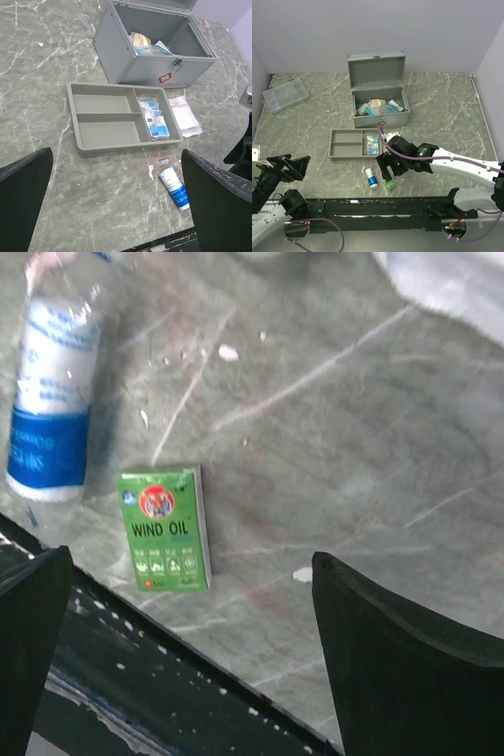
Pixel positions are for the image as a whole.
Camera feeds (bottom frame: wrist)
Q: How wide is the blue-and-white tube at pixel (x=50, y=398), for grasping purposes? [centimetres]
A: 2.9 cm
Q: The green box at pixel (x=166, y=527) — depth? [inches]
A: 7.8 in
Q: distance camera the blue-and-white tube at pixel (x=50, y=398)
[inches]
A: 7.0 in
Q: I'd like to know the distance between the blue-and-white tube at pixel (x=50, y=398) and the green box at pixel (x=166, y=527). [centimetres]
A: 7.1 cm
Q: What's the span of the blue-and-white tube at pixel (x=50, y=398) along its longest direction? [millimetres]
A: 82 mm
